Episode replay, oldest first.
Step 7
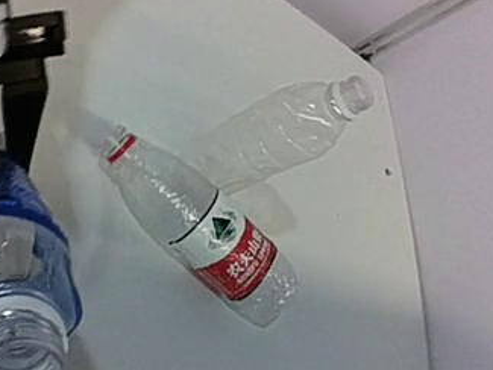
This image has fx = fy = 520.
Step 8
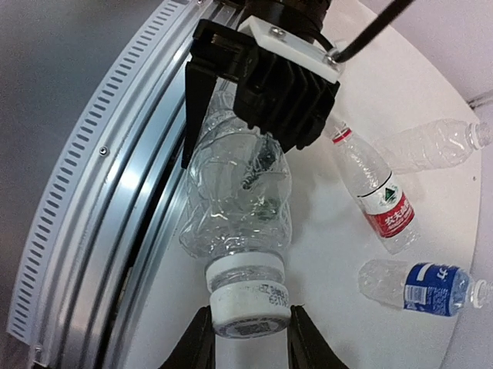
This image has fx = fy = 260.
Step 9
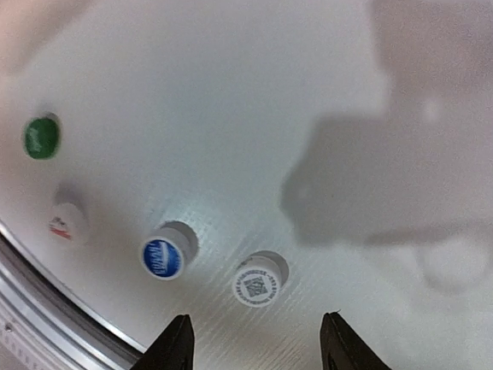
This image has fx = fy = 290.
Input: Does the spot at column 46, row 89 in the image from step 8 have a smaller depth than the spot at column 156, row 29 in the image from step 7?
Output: Yes
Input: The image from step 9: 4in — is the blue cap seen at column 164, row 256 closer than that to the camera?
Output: No
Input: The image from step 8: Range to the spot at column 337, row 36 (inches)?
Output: 16.9in
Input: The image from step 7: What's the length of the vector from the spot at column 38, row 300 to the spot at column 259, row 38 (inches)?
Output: 24.4in
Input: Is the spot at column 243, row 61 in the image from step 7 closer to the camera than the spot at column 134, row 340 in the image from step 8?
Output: No
